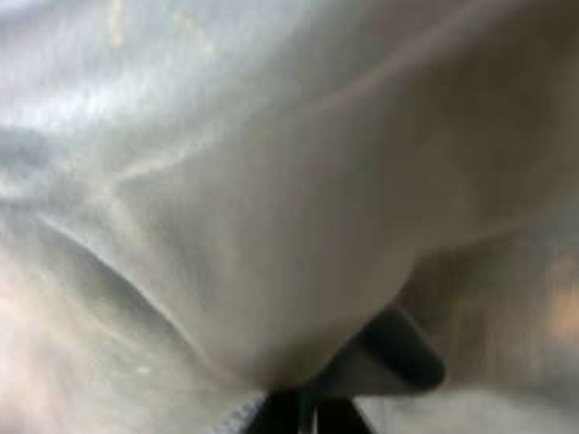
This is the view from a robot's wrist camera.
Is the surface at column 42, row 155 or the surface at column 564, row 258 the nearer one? the surface at column 564, row 258
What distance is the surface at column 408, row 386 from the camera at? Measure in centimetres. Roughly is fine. 10 centimeters
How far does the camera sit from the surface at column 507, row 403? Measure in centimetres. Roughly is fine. 10 centimeters
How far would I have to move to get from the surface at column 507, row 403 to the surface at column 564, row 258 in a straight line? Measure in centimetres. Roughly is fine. 3 centimeters
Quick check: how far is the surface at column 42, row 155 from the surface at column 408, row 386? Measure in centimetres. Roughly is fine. 10 centimeters
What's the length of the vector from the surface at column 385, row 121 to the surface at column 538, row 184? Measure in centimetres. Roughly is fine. 3 centimeters
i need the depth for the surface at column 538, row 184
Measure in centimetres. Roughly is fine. 9 centimeters
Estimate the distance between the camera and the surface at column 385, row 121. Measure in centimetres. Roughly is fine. 9 centimeters
